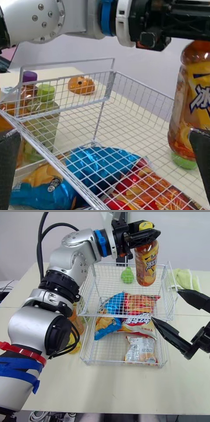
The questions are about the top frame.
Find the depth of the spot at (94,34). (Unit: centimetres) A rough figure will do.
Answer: Somewhere near 27 centimetres.
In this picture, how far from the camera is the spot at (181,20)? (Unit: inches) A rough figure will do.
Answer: 9 inches or so.
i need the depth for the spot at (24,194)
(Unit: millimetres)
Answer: Roughly 340 millimetres from the viewpoint.
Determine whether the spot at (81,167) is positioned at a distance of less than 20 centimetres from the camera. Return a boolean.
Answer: false
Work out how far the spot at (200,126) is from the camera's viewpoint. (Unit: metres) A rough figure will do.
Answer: Roughly 0.24 metres from the viewpoint.
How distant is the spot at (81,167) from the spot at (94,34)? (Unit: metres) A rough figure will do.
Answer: Approximately 0.19 metres.
